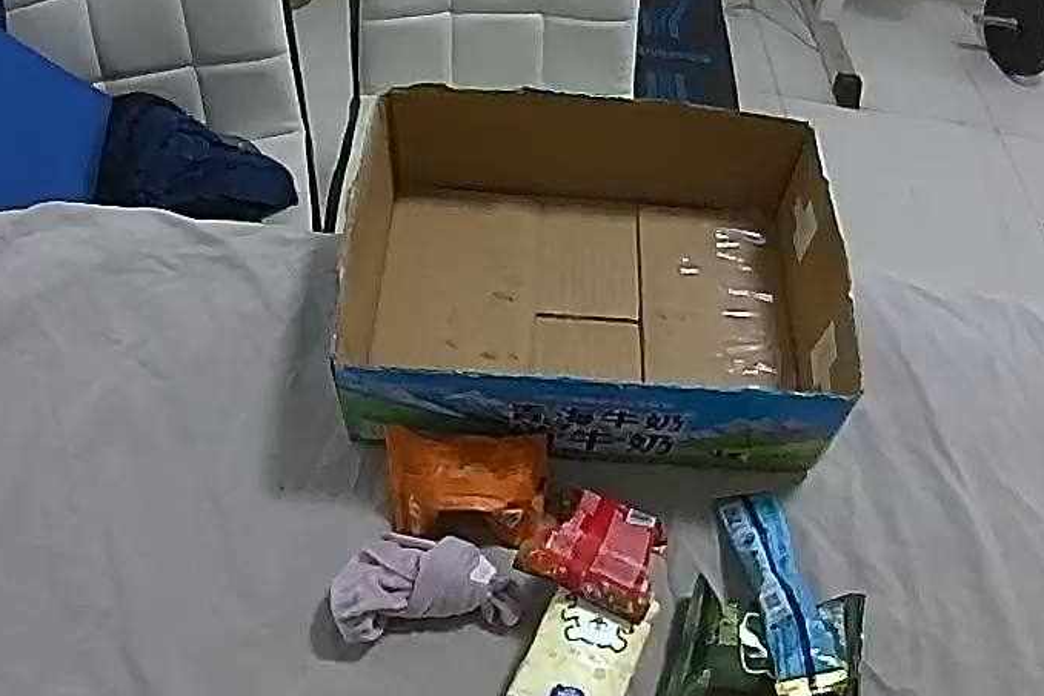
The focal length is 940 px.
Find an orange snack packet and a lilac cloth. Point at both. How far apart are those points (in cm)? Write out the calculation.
Orange snack packet: pixel (478, 478), depth ≈ 59.2 cm
Lilac cloth: pixel (402, 575), depth ≈ 57.4 cm
Offset across the image ≈ 7.6 cm
Depth offset = 59.2 - 57.4 = 1.8 cm
Distance = √(offset across the image² + depth offset²) = √(7.6² + 1.8²) = 7.8 cm
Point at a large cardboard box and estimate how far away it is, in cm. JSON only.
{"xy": [608, 277], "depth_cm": 69.1}
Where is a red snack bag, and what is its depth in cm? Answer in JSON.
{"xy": [598, 555], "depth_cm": 55.8}
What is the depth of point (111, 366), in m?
0.701
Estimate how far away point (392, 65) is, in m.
1.105
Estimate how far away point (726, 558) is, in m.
0.584
